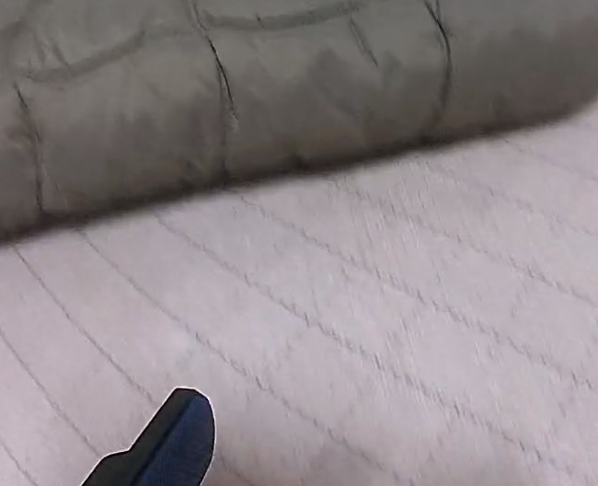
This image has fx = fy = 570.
Query: Which lies at a shorter distance from the camera: the surface at column 491, row 133 or the garment seen at column 234, row 42?
Result: the garment seen at column 234, row 42
Query: Give me the depth of the surface at column 109, row 48.
Result: 24.3 cm
Query: Distance of the surface at column 189, row 65 from the lens?
Result: 23.8 cm
Query: Need depth of the surface at column 254, row 438 from the camera.
Result: 20.7 cm
Query: How far would I have to move to get from the surface at column 254, row 438 to the garment seen at column 234, row 42 in a straight line?
Result: 16.4 cm
Query: I'd like the distance from the camera to the surface at column 330, row 460.
Result: 19.7 cm
Query: how far away is the surface at column 379, row 480 from the camera in this shot
Result: 19.1 cm
